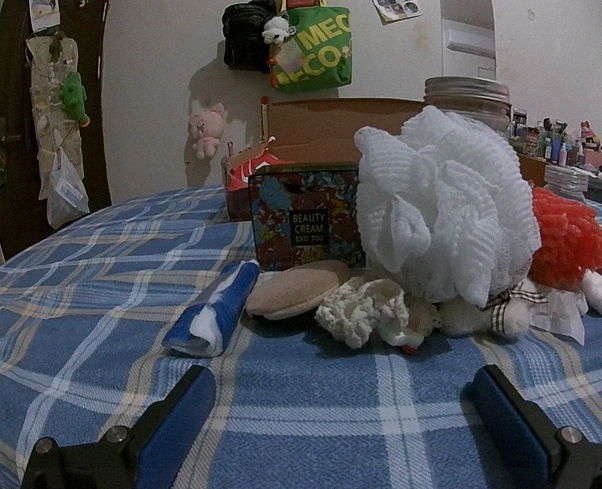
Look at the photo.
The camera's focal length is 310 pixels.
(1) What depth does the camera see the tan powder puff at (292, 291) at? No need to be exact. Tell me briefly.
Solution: About 14 cm.
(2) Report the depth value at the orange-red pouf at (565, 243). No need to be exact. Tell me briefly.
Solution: Roughly 12 cm from the viewpoint.
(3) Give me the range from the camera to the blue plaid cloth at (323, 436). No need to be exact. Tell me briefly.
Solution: Somewhere near 8 cm.
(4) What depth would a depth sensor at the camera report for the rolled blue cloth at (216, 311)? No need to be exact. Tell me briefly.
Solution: The camera is 13 cm from the rolled blue cloth at (216, 311).
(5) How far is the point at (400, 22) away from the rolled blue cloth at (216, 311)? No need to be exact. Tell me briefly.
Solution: 154 cm
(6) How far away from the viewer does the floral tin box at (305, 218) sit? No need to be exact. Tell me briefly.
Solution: Estimated at 18 cm.
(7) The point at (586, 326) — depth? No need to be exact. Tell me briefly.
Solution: Its depth is about 11 cm.
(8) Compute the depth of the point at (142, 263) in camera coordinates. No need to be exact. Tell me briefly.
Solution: 23 cm from the camera.
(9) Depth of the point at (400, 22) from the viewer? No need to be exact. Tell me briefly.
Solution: The point at (400, 22) sits about 113 cm away.
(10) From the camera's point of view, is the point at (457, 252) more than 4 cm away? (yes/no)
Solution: Yes.
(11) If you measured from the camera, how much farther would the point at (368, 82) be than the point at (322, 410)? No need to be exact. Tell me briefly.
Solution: Roughly 116 cm farther from the camera.
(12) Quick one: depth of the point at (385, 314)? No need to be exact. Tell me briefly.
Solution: About 11 cm from the camera.
